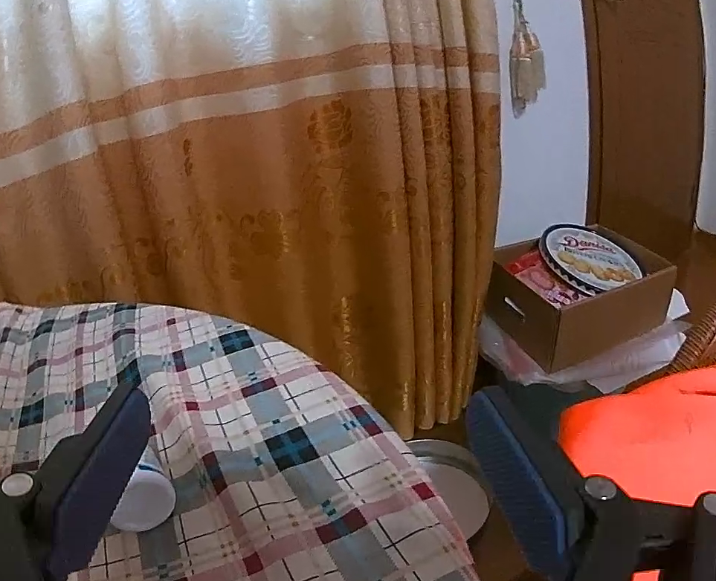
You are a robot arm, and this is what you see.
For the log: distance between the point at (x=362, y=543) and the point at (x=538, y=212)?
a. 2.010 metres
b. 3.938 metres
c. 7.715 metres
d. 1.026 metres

d

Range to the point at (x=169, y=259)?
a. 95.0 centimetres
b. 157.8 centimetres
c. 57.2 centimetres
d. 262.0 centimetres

c

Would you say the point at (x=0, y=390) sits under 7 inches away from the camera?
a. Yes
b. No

b

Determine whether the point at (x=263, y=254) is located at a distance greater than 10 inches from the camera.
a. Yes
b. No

a

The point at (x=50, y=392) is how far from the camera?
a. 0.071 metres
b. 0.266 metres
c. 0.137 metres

b

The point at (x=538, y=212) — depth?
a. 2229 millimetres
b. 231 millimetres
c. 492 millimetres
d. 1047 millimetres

d

